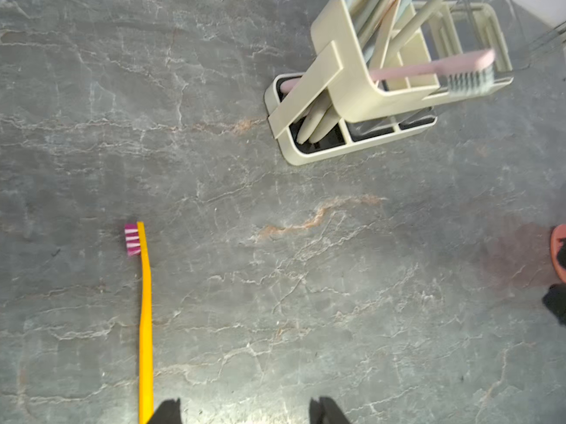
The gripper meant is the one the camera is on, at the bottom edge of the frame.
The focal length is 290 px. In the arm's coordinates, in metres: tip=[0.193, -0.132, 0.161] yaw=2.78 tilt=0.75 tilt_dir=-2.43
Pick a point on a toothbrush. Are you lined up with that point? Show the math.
Toothbrush: pixel (134, 230)
Going straight down, the gripper lands at: (165, 352)
Gap right in the picture ≈ -0.027 m
Gap up in the picture ≈ 0.089 m
Picture right, in the arm's axes = (cos(yaw), sin(yaw)) = (cos(2.78), sin(2.78)) = (-0.935, 0.354)
Picture up, in the arm's axes = (-sin(yaw), cos(yaw)) = (-0.354, -0.935)
Move = gap right · picture right + gap up · picture up = -0.027 · (-0.935, 0.354) + 0.089 · (-0.354, -0.935) = (-0.006, -0.093) m
New position = tip + move = (0.193, -0.132) + (-0.006, -0.093) = (0.187, -0.225) m
Length of the move = √((-0.006)² + (-0.093)²) = 0.093 m
Lined up (within 0.02 m)? 0.093 ≥ 0.02, so no
